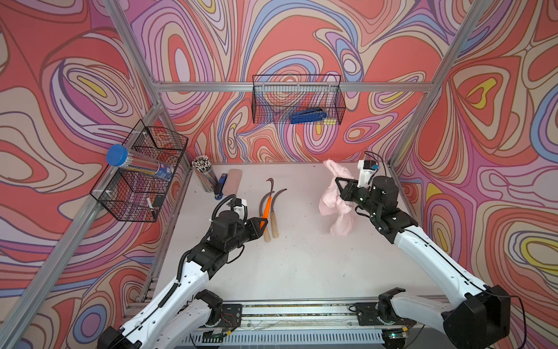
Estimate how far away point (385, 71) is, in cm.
89.2
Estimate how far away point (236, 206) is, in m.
0.689
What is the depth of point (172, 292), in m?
0.463
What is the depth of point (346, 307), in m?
0.782
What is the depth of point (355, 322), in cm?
74.6
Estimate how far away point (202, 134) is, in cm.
112.0
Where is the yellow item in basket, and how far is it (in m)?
(327, 122), 0.860 m
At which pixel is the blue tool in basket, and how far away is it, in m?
(318, 115), 0.875 m
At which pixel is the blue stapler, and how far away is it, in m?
(223, 177), 1.117 m
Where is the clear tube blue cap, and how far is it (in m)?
(117, 155), 0.635 m
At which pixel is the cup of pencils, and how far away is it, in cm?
(202, 165), 96.6 cm
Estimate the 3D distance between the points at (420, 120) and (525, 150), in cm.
48.5
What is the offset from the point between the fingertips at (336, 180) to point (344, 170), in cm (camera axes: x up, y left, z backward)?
3.5, -2.4, 1.6
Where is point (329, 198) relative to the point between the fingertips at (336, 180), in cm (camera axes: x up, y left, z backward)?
-6.4, 3.1, 3.0
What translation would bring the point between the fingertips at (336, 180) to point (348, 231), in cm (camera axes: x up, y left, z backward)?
-19.2, -5.4, -3.1
